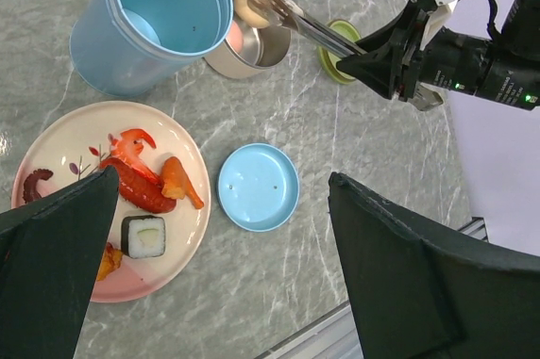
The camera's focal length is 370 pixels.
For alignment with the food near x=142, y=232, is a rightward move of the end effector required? No
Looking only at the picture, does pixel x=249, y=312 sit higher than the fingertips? No.
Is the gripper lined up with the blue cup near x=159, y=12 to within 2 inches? No
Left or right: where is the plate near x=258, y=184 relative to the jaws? Right for the plate near x=258, y=184.
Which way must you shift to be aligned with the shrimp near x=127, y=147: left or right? Left.
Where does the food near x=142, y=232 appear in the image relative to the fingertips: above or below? In the image, the food near x=142, y=232 is below the fingertips.
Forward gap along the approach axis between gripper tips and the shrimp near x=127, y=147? The shrimp near x=127, y=147: 15.8 centimetres.
